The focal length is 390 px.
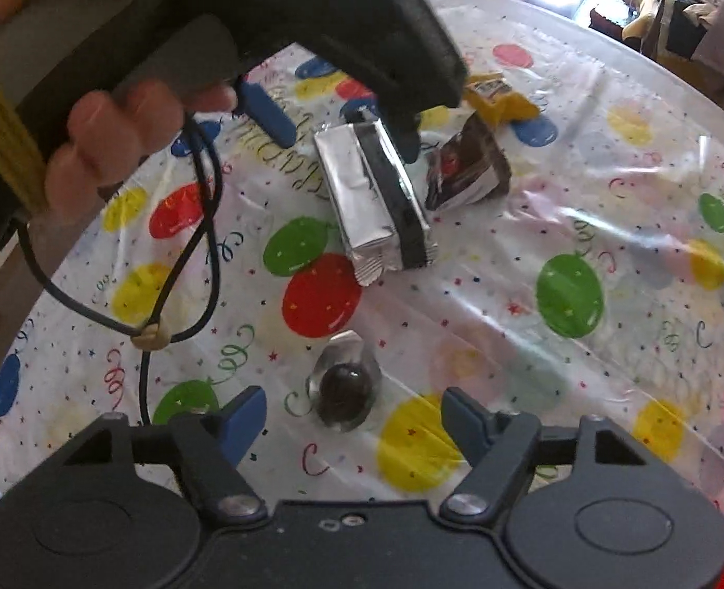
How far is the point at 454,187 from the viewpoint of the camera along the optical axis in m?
0.20

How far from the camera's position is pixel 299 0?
0.308ft

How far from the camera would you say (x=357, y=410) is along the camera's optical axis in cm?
18.2

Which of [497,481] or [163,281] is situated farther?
[163,281]

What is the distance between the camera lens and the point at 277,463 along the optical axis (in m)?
0.17

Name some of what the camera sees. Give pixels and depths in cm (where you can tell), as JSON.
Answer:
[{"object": "yellow packet", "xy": [498, 98], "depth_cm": 24.2}, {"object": "brown wrapper", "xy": [467, 168], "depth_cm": 20.2}, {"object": "black cable", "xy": [174, 271]}]

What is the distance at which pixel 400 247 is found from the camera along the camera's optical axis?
0.668 feet

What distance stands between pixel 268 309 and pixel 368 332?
56 mm

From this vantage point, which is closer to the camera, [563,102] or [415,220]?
[415,220]

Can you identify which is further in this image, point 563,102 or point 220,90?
point 563,102

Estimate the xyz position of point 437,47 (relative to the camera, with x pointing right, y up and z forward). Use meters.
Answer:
(0.026, 0.084, 0.111)

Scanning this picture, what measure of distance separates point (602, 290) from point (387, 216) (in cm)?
13.5

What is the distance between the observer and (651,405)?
0.553 feet

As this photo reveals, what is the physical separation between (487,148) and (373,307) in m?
0.11

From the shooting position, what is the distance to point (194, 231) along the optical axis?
23.5cm

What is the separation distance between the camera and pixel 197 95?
114mm

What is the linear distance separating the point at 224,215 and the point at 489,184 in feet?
0.55

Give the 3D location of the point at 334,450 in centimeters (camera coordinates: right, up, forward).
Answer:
(-1.3, -7.5, 17.6)
